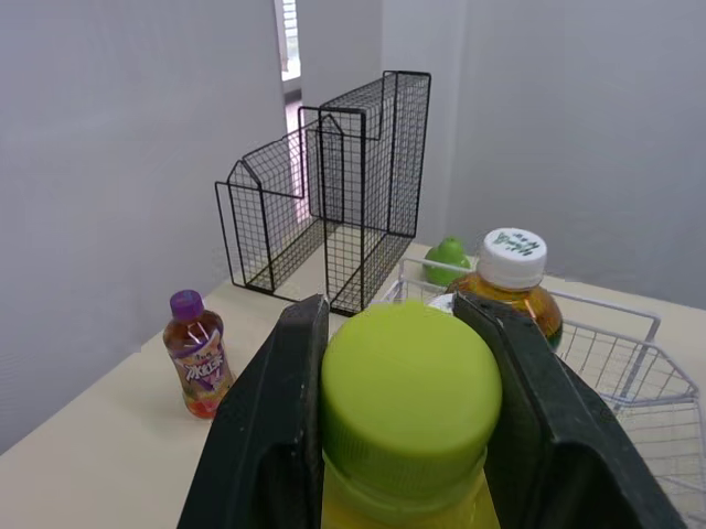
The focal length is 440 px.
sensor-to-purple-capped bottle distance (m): 0.431
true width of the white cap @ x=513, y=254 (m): 0.028
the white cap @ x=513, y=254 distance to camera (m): 0.195
